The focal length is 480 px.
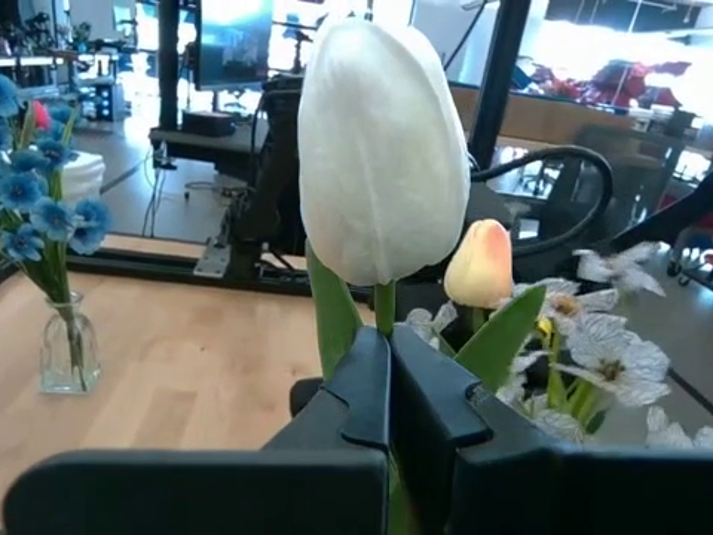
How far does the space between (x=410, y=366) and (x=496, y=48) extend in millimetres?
755

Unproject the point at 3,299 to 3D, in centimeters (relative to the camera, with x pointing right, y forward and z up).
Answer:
(-53.2, 69.7, -4.8)

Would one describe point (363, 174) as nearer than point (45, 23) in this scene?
Yes

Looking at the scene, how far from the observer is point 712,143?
3366 millimetres

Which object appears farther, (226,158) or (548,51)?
(548,51)

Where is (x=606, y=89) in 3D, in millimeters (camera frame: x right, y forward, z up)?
(2103, 4115, 1495)

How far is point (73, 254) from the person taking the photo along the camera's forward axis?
827 millimetres

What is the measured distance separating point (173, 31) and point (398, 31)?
1.356 meters

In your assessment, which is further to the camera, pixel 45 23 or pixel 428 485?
pixel 45 23

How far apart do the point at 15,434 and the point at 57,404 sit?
0.053 metres

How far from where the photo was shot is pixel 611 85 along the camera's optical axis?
4108 millimetres

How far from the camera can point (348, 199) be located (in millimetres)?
100

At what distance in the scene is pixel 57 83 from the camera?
4461mm

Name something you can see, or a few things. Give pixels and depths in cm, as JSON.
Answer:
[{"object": "white tulip", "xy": [378, 149], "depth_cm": 9.7}]

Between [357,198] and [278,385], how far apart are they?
22.17 inches

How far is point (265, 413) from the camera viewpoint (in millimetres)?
571

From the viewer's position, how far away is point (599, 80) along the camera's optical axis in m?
4.137

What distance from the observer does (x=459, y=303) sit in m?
0.291
